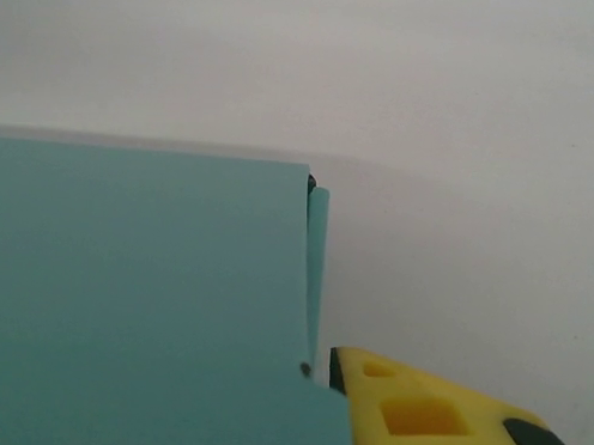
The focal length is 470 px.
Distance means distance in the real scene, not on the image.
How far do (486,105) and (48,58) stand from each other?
0.649 feet

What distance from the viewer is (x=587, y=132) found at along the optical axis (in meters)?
0.200

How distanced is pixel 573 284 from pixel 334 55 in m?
0.137

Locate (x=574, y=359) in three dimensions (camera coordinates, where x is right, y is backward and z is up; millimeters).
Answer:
(93, -157, -46)

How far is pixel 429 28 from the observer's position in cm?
22.4

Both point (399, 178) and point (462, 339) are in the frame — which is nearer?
point (462, 339)

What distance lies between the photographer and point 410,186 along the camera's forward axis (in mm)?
184

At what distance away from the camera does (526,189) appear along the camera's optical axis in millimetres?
186

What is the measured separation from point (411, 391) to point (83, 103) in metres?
0.181

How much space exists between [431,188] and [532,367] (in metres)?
0.072

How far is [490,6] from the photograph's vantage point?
0.233 metres

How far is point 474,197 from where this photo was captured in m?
0.183

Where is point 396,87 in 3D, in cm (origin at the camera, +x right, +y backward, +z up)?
(4.5, -20.7, 6.1)

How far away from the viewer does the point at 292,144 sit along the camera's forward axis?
0.191 m

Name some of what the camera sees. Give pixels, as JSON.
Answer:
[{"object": "paper box", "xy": [108, 306]}]

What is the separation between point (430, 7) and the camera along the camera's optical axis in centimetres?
23.1

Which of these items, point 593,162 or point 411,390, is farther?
point 593,162

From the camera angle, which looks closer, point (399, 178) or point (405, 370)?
point (405, 370)
